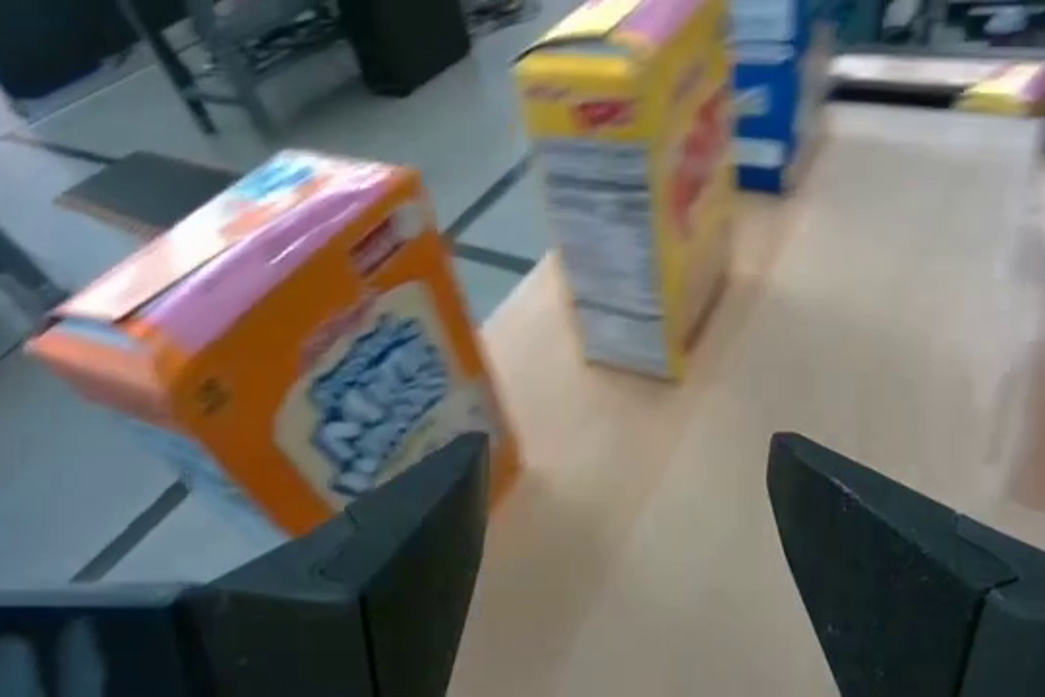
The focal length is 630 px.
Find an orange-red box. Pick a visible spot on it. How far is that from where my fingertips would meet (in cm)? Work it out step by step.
Where the fingertips would meet: pixel (639, 463), depth ≈ 11.0 cm
Orange-red box: pixel (306, 349), depth ≈ 12.6 cm
Forward = object depth − fingertip depth = 12.6 − 11.0 = 1.6 cm
Right of the fingertips ≈ -6.5 cm
Down from the fingertips ≈ -2.0 cm
Distance = √(forward² + right² + down²) = √(1.6² + (-6.5)² + (-2.0)²) = 7.0 cm
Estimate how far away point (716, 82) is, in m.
0.202
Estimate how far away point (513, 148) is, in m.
2.580
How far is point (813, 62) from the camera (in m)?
0.281
